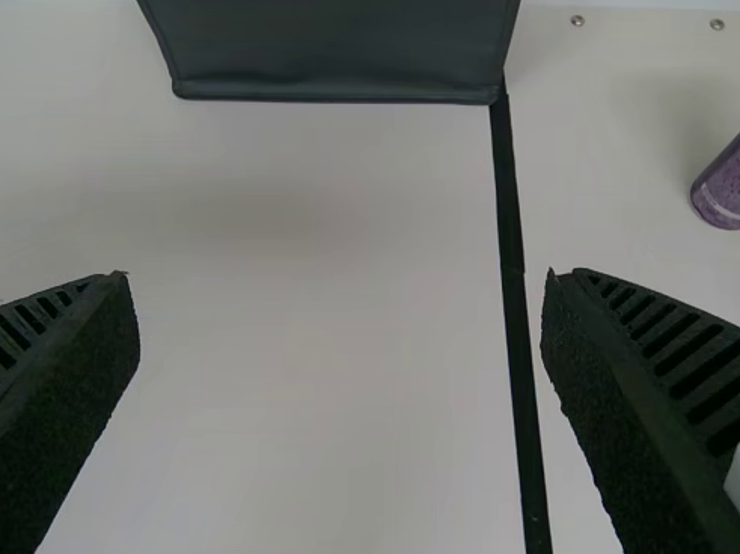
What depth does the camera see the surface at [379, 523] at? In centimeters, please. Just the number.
40.2
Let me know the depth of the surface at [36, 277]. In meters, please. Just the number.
0.470
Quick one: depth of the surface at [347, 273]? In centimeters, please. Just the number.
47.1
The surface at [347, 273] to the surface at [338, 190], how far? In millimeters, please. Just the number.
76
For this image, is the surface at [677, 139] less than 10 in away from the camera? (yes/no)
No
